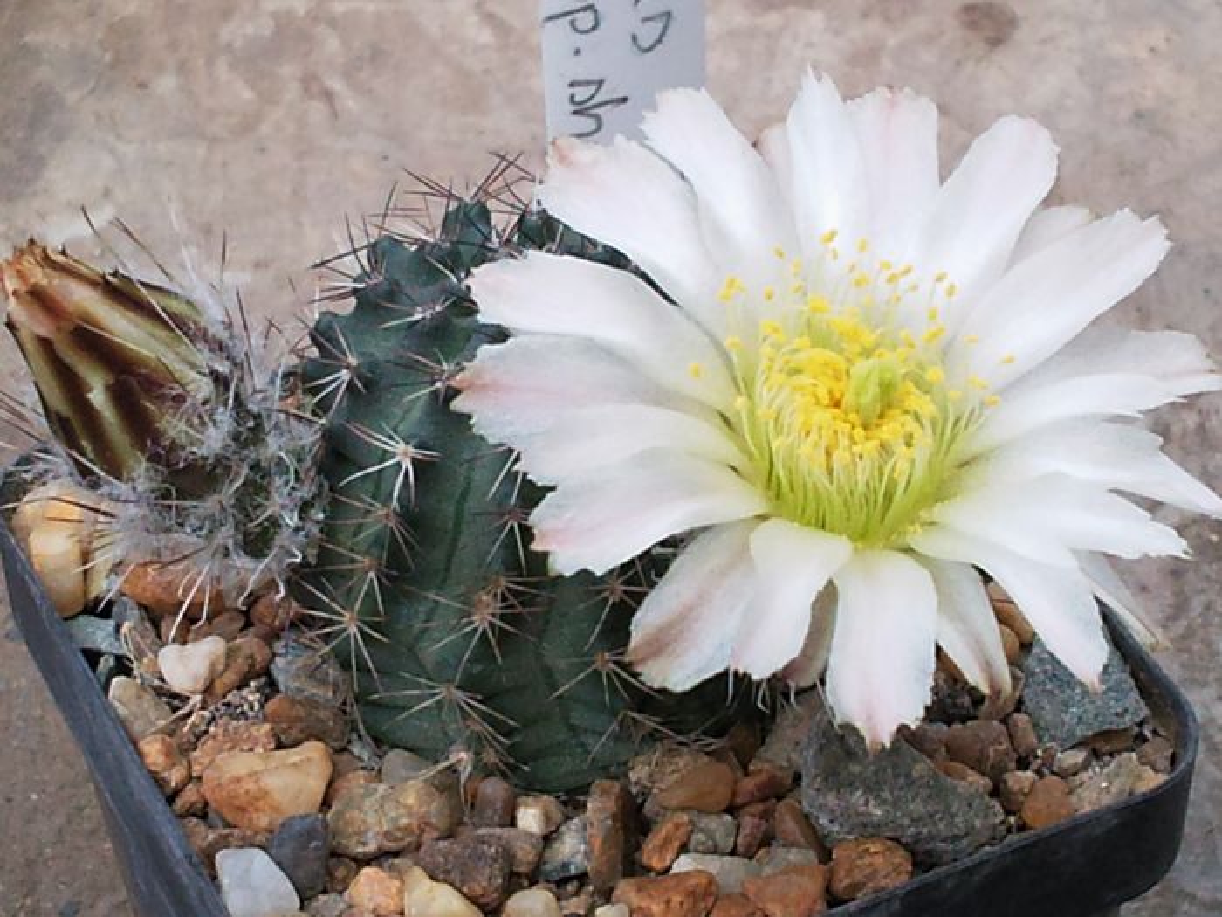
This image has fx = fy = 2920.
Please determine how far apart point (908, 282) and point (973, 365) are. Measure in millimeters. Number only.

7

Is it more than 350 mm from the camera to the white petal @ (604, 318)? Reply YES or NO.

NO

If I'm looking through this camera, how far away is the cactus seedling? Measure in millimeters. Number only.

196

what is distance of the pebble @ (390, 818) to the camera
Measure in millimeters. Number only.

205

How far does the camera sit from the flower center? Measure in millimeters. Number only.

184

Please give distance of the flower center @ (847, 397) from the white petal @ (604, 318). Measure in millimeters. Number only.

16

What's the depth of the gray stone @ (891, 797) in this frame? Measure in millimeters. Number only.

200

